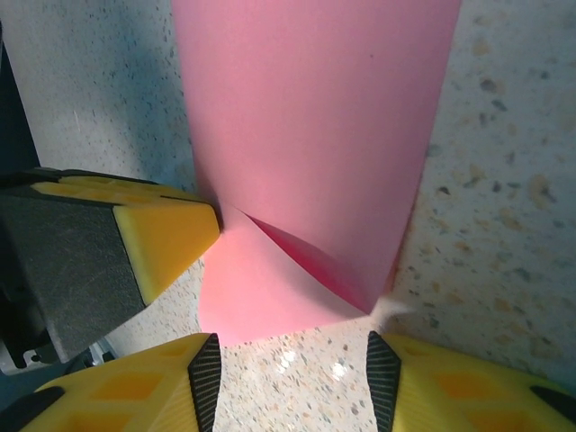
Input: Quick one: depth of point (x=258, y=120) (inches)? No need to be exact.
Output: ~4 inches.
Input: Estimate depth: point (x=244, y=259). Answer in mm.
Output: ~138 millimeters.
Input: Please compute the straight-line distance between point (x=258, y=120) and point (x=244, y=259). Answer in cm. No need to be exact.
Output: ~6 centimeters.
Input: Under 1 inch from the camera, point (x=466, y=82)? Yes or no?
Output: No.
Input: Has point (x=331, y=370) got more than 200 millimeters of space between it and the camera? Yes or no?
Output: No.
